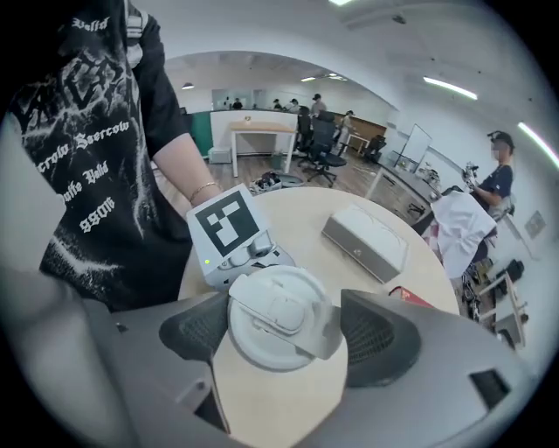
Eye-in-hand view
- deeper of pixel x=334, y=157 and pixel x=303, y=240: pixel x=334, y=157
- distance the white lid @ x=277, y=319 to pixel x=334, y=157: 2.48 metres
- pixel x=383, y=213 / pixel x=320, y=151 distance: 1.89 metres
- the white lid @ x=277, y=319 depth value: 0.09 metres
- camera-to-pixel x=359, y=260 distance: 0.33 metres
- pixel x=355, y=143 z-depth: 4.50 metres
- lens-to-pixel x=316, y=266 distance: 0.33 metres
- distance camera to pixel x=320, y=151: 2.02 metres
